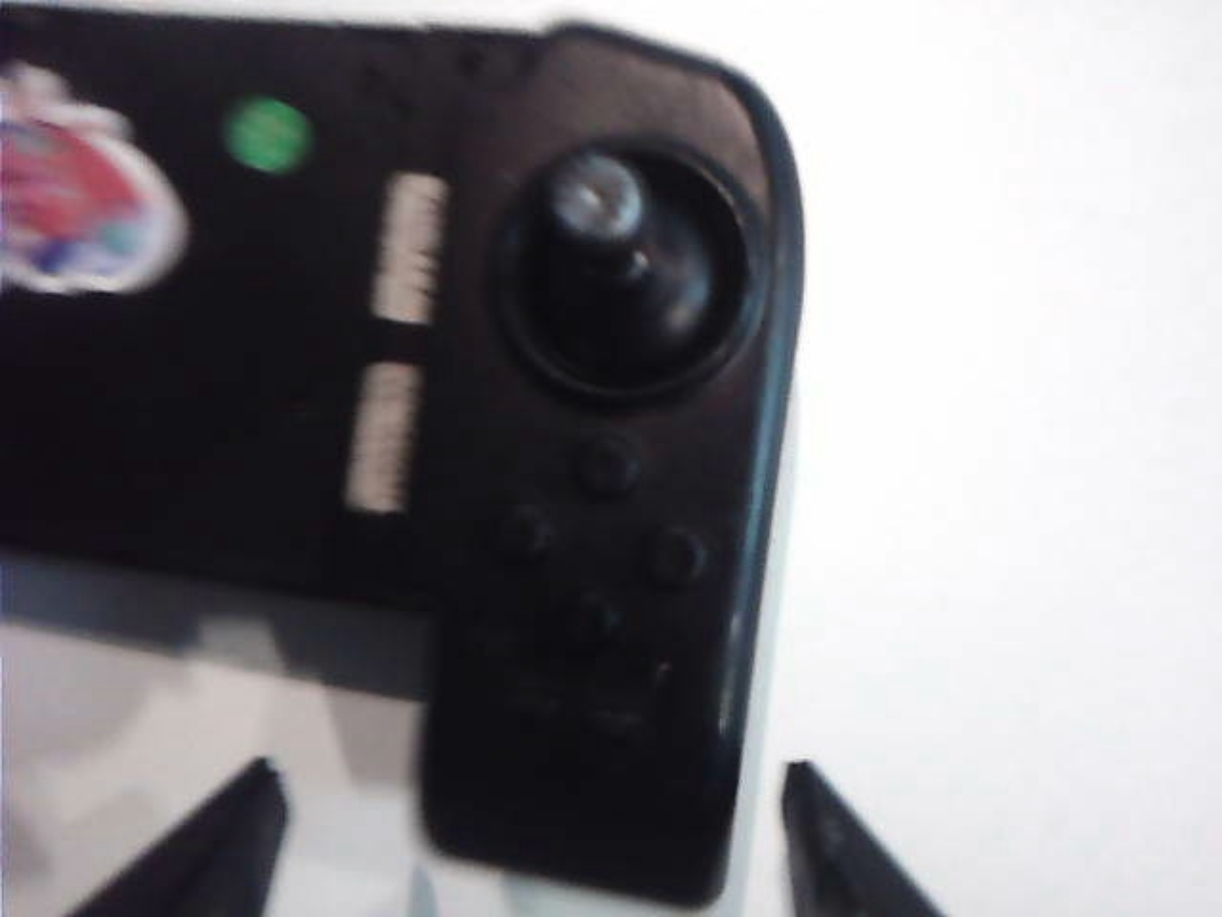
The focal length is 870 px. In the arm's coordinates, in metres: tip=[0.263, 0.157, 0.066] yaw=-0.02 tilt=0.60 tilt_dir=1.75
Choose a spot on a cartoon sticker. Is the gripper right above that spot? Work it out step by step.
Cartoon sticker: pixel (96, 220)
Going straight down, the gripper lands at: (553, 774)
Error right in the image ≈ -0.069 m
Error up in the image ≈ 0.071 m
Image right, in the arm's axes = (cos(yaw), sin(yaw)) = (cos(-0.02), sin(-0.02)) = (1.000, -0.020)
Image up, in the arm's axes = (-sin(yaw), cos(yaw)) = (0.020, 1.000)
Move = error right · image right + error up · image up = -0.069 · (1.000, -0.020) + 0.071 · (0.020, 1.000) = (-0.068, 0.072) m
Goal = tip + move = (0.263, 0.157) + (-0.068, 0.072) = (0.195, 0.229) m
Length of the move = √((-0.068)² + 0.072²) = 0.099 m
Lined up (within 0.02 m)? 0.099 ≥ 0.02, so no
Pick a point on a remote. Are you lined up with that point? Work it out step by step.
Remote: pixel (405, 319)
Going straight down, the gripper lands at: (553, 774)
Error right in the image ≈ -0.023 m
Error up in the image ≈ 0.056 m
Image right, in the arm's axes = (cos(yaw), sin(yaw)) = (cos(-0.02), sin(-0.02)) = (1.000, -0.020)
Image up, in the arm's axes = (-sin(yaw), cos(yaw)) = (0.020, 1.000)
Move = error right · image right + error up · image up = -0.023 · (1.000, -0.020) + 0.056 · (0.020, 1.000) = (-0.022, 0.056) m
Goal = tip + move = (0.263, 0.157) + (-0.022, 0.056) = (0.241, 0.213) m
Length of the move = √((-0.022)² + 0.056²) = 0.060 m
Lined up (within 0.02 m)? 0.060 ≥ 0.02, so no
